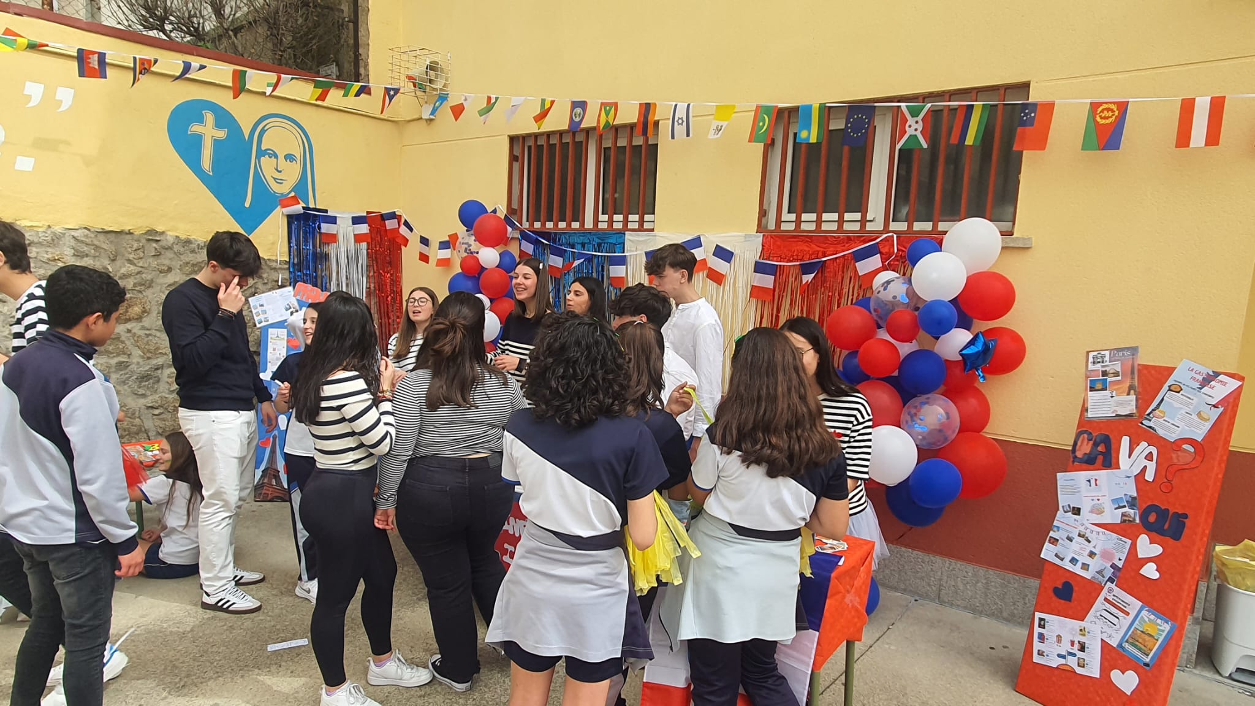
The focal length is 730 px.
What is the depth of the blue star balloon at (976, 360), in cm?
352.1
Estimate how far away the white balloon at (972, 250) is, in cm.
353.1
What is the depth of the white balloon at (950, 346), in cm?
356.4
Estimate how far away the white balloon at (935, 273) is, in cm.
340.6
